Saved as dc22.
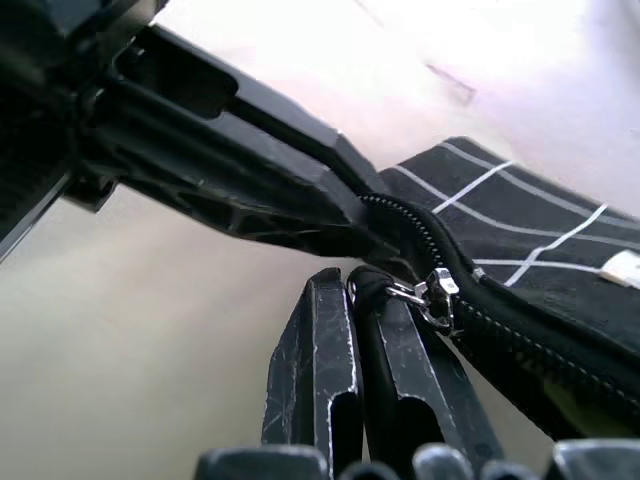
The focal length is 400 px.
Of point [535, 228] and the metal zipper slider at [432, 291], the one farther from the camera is point [535, 228].
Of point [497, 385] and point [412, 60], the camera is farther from point [412, 60].
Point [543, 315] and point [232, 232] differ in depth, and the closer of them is point [543, 315].
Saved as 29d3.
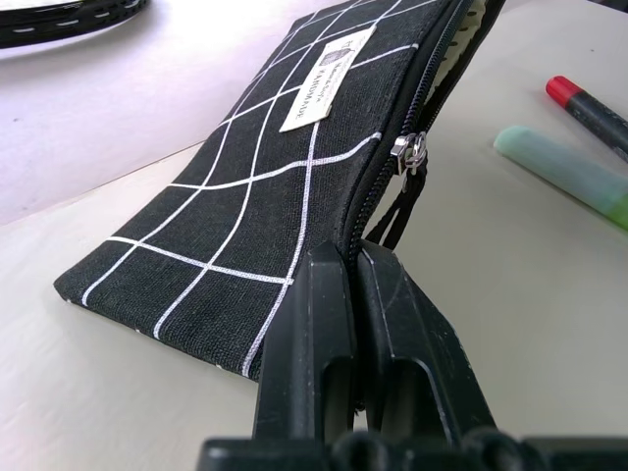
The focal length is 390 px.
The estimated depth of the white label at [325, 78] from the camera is 16 centimeters.
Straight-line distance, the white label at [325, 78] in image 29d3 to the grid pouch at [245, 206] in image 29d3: 6 centimeters.
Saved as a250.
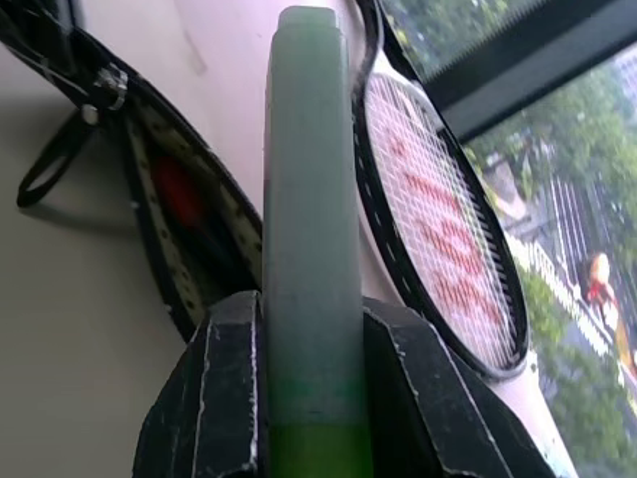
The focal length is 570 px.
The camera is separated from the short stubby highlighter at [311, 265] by 9 centimeters.
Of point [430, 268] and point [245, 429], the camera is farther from point [430, 268].
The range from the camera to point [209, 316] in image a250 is 8 centimeters.
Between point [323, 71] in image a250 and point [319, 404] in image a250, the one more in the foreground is point [319, 404] in image a250.
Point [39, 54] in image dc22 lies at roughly 7 centimeters from the camera.
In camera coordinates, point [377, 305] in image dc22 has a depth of 7 centimeters.
